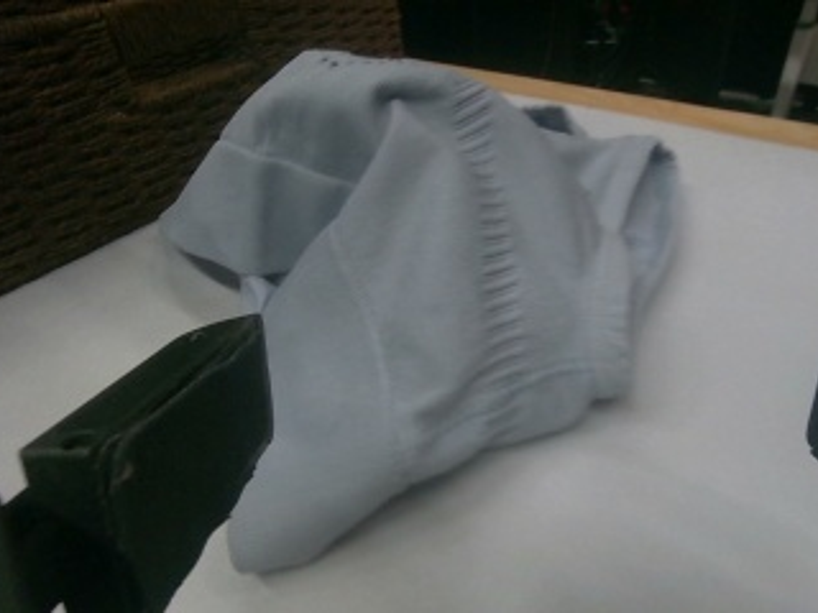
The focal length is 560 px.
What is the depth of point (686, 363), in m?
0.234
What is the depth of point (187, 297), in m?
0.288
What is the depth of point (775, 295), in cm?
26.4
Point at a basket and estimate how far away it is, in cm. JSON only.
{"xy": [72, 116], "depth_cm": 29.3}
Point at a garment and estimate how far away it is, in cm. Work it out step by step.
Position in the image: (453, 284)
Opposite edges: (387, 60), (473, 454)
Size in the image = sqrt((473 - 387)^2 + (454 - 60)^2) = 403 px
Actual size ≈ 14.7 cm
Distance = focal length * actual size / size in the image = 560 * 14.7 / 403 = 20.4 cm
